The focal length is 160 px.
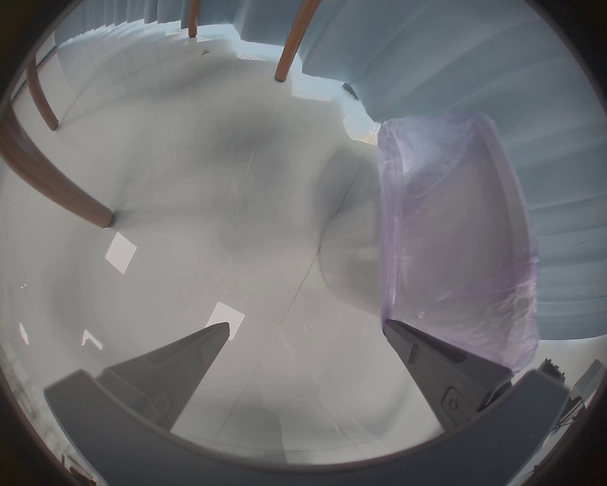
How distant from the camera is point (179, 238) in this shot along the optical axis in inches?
7.44

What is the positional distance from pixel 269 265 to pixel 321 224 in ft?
0.365

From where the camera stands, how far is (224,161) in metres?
0.222

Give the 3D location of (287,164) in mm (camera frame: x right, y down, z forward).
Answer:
(-27, -135, 263)

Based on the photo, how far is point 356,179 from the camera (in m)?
0.322

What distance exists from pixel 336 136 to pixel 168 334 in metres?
0.468

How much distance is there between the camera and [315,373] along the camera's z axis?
0.874ft

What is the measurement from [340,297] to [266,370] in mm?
184

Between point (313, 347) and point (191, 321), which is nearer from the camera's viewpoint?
point (191, 321)

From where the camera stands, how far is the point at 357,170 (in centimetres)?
32.6

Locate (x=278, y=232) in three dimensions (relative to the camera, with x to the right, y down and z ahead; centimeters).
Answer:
(-3.8, -1.6, 24.6)

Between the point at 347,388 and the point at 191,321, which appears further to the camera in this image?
the point at 347,388

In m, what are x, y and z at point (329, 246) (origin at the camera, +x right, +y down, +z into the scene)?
(0.040, 0.005, 0.249)

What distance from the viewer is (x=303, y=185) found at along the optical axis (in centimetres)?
27.1

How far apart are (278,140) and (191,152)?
0.487 ft

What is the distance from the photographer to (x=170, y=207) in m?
0.186

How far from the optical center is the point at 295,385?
24.8 centimetres

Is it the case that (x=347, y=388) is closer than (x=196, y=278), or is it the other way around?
(x=196, y=278)

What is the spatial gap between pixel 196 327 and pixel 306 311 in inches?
6.85

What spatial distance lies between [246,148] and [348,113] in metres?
0.294

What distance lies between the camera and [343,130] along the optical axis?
1.070 feet
